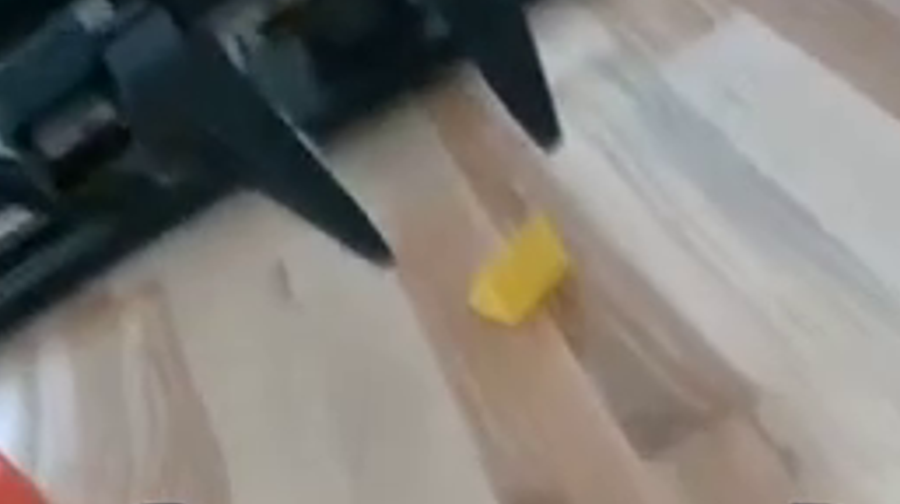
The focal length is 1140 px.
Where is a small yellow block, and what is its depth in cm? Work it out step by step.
Position in the image: (523, 271)
Edge pixels: (483, 313), (557, 239)
Span in the image = √((557 - 483)² + (313 - 239)²) = 105 px
Physical span ≈ 3.6 cm
Distance from the camera = focal length · physical span / span in the image = 1140 · 3.6 / 105 = 39.1 cm
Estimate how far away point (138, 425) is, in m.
0.471
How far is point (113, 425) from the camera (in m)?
0.480
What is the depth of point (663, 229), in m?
0.394
